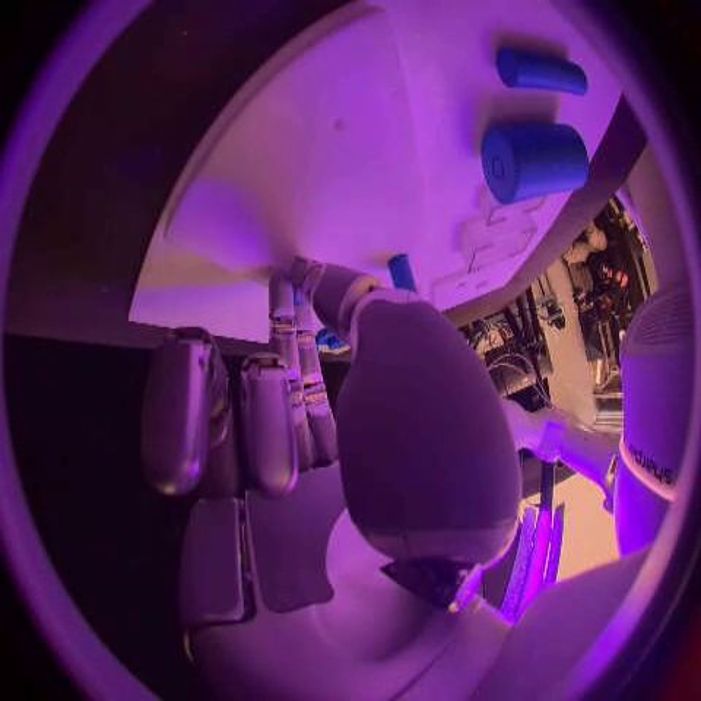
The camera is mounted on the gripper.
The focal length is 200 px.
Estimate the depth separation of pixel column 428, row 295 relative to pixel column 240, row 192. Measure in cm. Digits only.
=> 18.0
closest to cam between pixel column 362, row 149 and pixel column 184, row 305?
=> pixel column 362, row 149
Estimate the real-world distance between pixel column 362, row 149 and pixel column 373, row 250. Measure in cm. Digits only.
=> 7.0
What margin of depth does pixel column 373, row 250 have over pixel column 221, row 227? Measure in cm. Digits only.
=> 5.9
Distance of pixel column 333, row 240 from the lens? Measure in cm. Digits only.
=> 11.6
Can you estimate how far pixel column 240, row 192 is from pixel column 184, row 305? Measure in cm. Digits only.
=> 9.5
